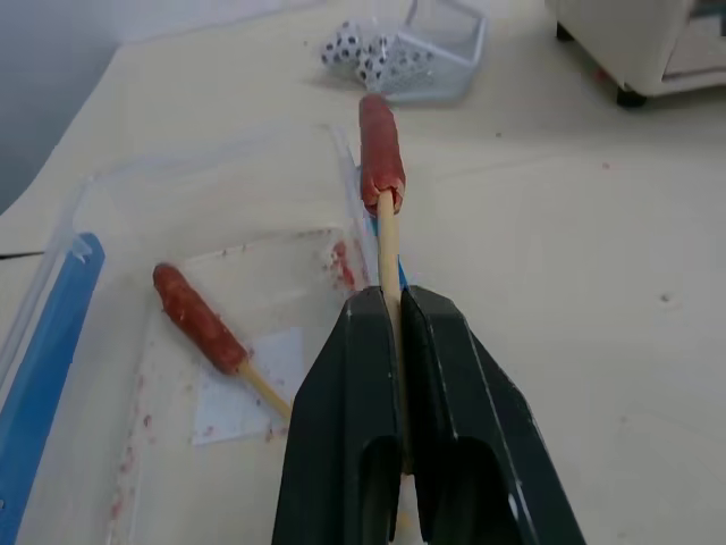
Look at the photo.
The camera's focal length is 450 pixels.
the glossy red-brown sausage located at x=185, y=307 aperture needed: 1.6 cm
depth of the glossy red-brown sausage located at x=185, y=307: 22.1 cm
